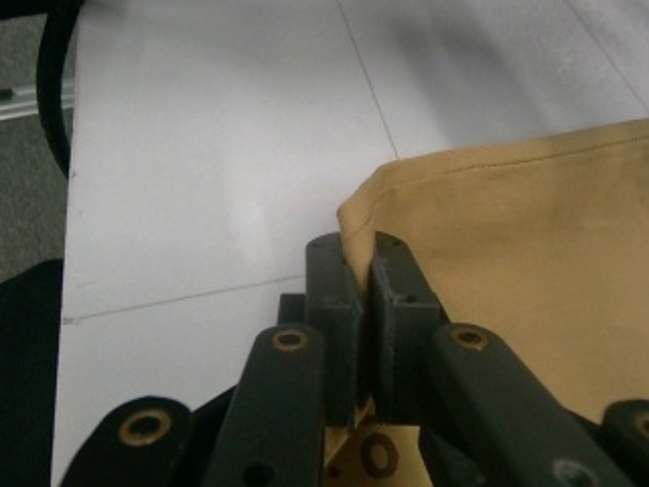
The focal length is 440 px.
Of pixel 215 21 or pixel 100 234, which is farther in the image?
pixel 215 21

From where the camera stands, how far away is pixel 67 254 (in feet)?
0.423

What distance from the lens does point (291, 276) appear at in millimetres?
128

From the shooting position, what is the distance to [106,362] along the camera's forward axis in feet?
0.378

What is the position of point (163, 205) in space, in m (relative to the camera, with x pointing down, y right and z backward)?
(-0.012, -0.051, -0.137)

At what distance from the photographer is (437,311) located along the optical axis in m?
0.074

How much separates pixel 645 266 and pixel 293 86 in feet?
0.403

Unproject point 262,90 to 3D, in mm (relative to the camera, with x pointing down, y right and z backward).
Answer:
(-56, -23, -160)

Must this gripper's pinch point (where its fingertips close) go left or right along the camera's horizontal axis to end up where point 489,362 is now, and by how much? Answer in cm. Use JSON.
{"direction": "right", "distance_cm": 1.9}

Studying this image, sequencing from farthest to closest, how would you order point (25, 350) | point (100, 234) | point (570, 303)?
point (25, 350), point (100, 234), point (570, 303)

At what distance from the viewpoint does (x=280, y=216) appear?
137 mm

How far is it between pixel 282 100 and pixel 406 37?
0.058m

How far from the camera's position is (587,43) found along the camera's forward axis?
17.5 centimetres

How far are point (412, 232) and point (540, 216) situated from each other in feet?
0.116

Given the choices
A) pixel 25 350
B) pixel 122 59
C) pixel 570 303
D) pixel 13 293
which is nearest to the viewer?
pixel 570 303

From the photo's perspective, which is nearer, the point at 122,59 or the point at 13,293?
the point at 122,59

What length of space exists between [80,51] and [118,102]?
1.30 inches

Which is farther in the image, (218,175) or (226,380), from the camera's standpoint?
(218,175)

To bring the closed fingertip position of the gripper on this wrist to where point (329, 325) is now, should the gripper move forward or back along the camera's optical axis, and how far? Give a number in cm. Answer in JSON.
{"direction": "back", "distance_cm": 3.6}

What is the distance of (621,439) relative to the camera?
0.055 metres

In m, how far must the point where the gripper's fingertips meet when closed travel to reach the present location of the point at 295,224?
0.030

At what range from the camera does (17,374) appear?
0.201 meters

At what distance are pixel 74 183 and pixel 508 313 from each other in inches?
5.28

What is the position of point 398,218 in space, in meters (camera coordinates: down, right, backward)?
(-0.006, 0.019, -0.112)

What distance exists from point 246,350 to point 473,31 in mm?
151

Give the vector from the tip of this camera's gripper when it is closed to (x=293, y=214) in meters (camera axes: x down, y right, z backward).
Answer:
(-0.015, -0.015, -0.025)

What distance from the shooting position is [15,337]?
0.213 metres
